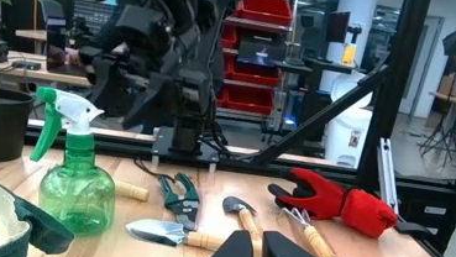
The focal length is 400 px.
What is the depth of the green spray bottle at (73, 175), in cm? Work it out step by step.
True size ≈ 16.5 cm
Endpoints: (59, 91), (83, 233)
Apparent size = √((83 - 59)² + (233 - 91)²) = 144 px
Depth = focal length · true size / apparent size = 400 · 16.5 / 144 = 45.8 cm
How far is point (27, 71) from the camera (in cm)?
203.9
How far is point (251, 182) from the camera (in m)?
0.737
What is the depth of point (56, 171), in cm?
46.9
